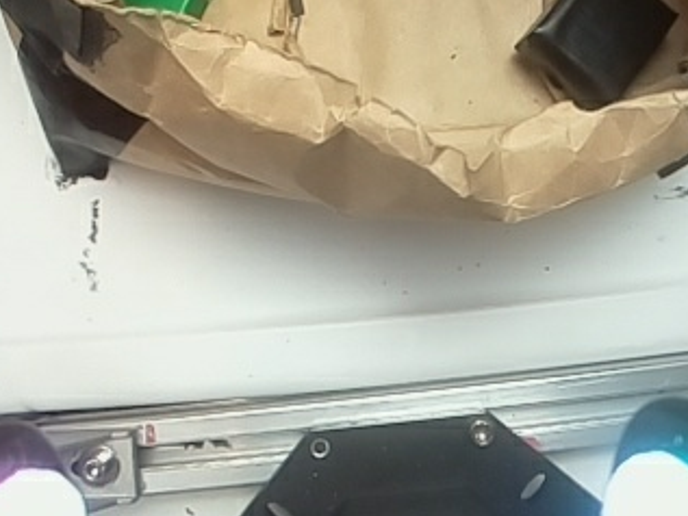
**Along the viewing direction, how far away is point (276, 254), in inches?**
11.2

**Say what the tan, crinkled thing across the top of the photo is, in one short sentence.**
It looks like an open container made of brown paper, such as a paper bag.

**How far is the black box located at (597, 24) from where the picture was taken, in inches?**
10.4

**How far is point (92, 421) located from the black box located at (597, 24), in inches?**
9.8

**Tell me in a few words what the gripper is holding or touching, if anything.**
Nothing that can be seen.

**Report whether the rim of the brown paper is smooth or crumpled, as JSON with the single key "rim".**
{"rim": "crumpled"}

